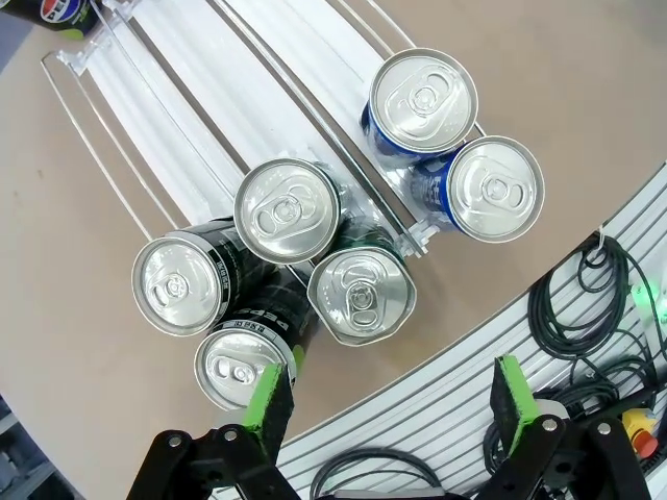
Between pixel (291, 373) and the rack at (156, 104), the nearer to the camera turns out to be pixel (291, 373).
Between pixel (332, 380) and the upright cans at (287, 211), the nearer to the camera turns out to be the upright cans at (287, 211).
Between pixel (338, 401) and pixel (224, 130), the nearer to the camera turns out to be pixel (224, 130).
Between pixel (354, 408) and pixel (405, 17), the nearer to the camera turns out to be pixel (405, 17).
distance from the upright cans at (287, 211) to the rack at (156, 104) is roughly 22.2 cm
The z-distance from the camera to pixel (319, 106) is 29.3 cm.
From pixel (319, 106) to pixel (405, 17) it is 11.4 cm.
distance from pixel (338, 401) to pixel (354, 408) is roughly 18.5 cm
